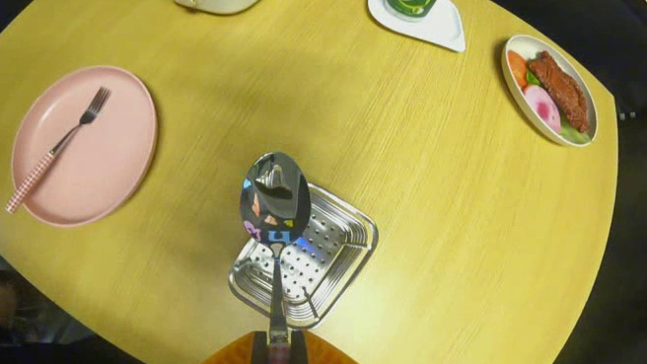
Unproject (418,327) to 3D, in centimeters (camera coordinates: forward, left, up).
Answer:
(29.2, -10.3, -16.8)

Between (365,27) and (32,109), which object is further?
(365,27)

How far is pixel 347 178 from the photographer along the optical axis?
32.2cm

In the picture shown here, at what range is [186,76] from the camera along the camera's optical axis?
331 mm

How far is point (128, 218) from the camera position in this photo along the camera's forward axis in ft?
0.926

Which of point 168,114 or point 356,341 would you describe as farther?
point 168,114

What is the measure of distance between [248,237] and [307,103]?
6.80 inches

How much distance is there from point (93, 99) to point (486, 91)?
0.483m

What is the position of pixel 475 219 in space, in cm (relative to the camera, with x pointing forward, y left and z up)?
(32.6, -16.8, -4.3)

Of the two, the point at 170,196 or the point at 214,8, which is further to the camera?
the point at 214,8

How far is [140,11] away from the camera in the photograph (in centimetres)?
34.8

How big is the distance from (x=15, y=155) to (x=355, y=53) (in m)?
0.438

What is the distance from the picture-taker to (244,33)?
1.165 feet

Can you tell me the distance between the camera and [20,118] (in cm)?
28.5

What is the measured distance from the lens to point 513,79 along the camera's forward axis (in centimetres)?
34.0

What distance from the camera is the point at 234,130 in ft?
1.057

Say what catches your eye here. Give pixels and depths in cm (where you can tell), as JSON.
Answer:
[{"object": "fork", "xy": [51, 155], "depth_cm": 26.6}, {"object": "plate", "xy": [107, 160], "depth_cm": 29.0}, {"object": "spoon", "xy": [275, 200]}, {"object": "wire cutlery holder", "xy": [324, 254]}]

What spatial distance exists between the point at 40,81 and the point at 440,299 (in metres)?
0.598
